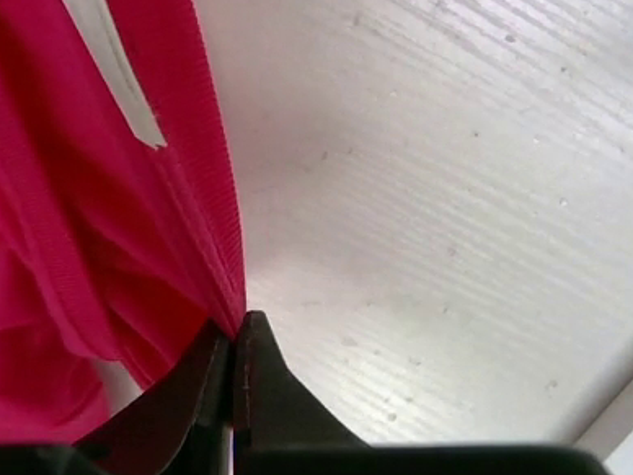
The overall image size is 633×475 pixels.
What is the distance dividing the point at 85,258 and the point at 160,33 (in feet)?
0.227

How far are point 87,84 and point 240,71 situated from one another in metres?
0.046

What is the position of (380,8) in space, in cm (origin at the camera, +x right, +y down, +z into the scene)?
(1.8, -6.6, 19.0)

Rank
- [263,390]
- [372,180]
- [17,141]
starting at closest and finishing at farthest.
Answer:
[263,390]
[17,141]
[372,180]

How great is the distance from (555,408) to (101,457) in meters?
0.187

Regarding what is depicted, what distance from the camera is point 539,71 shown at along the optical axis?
0.194m

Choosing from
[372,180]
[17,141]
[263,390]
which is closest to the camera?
[263,390]

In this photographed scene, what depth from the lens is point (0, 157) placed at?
0.182 m

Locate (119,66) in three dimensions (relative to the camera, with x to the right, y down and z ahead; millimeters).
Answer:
(-50, -43, 159)

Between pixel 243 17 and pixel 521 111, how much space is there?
8.7 centimetres

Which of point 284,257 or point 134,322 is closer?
point 134,322

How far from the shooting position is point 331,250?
208mm

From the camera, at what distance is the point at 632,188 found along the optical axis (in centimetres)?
20.2

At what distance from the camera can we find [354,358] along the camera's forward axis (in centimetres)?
21.8

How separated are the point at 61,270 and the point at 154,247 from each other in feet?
0.103

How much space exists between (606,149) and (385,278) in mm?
76

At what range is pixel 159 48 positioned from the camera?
0.540ft

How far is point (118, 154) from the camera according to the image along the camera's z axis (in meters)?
0.177

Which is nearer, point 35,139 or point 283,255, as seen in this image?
point 35,139

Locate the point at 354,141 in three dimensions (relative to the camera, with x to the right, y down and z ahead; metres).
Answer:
(0.011, -0.029, 0.199)

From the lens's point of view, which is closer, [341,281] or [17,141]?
[17,141]

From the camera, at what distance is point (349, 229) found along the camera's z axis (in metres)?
0.207

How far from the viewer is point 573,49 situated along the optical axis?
0.192 m
